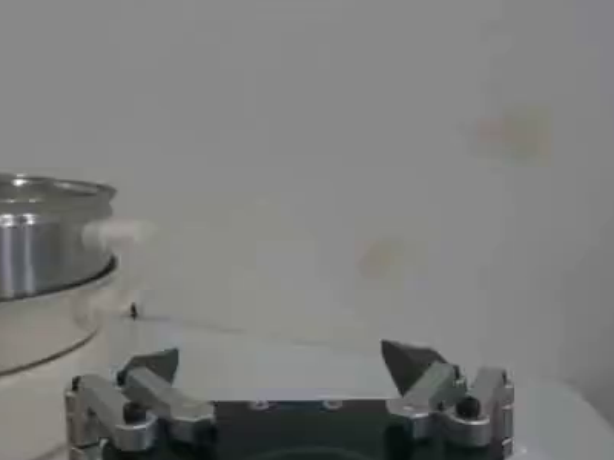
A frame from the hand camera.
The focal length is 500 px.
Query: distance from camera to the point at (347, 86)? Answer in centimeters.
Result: About 67.5 cm.
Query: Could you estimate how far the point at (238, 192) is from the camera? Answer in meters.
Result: It's about 0.715 m away.
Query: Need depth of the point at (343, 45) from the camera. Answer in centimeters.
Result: Its depth is about 66.7 cm.
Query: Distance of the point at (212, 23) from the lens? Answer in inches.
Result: Depth: 26.9 in.
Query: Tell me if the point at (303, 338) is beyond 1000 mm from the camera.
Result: no
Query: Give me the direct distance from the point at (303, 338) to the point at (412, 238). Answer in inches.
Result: It's about 8.3 in.
